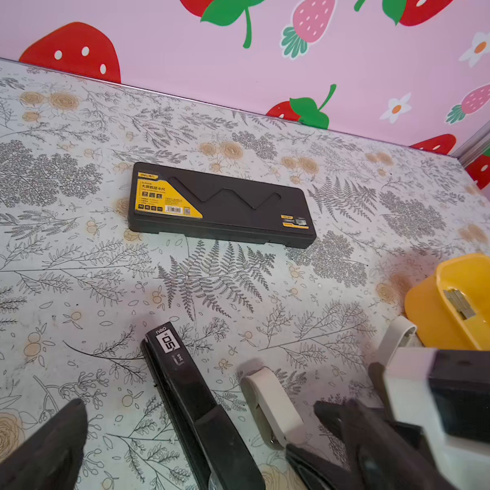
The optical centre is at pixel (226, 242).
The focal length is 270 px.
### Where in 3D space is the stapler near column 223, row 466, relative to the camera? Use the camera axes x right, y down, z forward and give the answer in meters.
(0.005, 0.135, 0.188)

